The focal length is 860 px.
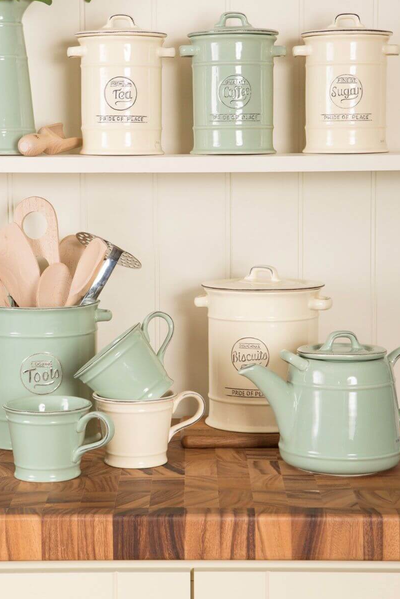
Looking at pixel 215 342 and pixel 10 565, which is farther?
pixel 215 342

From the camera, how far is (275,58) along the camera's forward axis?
4.79 ft

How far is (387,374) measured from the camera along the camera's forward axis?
118 cm

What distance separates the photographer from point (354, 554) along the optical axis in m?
1.02

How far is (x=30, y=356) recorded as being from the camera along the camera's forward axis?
49.6 inches

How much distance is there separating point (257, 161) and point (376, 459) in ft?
1.55

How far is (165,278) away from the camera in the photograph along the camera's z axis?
1515mm

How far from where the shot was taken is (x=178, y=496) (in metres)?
1.09

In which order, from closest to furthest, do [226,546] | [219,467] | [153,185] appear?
[226,546] < [219,467] < [153,185]

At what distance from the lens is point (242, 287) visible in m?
1.33

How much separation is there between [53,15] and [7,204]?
330 mm

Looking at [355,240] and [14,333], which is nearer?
[14,333]

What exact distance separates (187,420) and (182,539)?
0.28 meters

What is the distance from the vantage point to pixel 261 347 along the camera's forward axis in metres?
1.33

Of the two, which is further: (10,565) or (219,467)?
(219,467)

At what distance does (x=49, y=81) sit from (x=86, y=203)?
22cm

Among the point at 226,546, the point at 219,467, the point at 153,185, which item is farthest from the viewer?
the point at 153,185

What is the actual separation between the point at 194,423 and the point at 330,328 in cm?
32

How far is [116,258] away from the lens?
1.31 meters

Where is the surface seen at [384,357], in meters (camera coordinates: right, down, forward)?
(0.25, 0.08, 1.18)

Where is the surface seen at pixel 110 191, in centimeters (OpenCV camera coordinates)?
(-16, -19, 149)

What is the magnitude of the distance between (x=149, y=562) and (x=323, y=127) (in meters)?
0.70

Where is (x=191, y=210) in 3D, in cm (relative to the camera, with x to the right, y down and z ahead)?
(-1, -16, 150)
